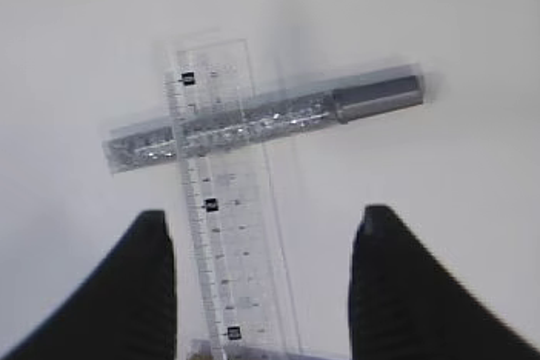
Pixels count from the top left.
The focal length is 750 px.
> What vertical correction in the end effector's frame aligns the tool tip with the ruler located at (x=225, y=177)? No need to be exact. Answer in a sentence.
The TCP, moving up or down in gripper coordinates to center on the ruler located at (x=225, y=177), needs to go 9 cm down.
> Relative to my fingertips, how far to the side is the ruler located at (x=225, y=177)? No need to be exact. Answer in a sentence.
With respect to the gripper tips, the lateral displacement of the ruler located at (x=225, y=177) is 1 cm to the left.
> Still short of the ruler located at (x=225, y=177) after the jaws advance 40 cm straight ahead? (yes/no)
no
